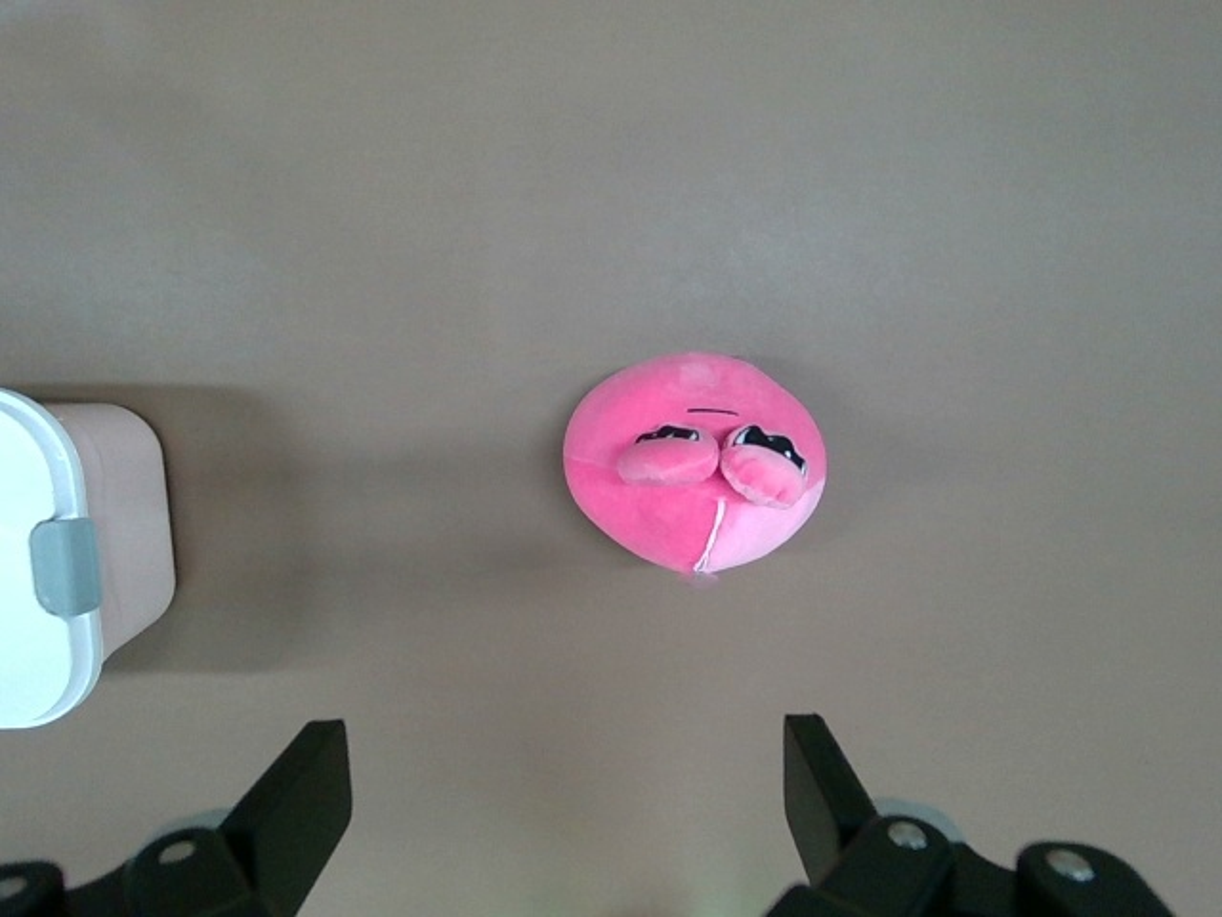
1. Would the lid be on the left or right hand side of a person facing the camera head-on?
Right.
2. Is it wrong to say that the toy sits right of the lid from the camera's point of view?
No.
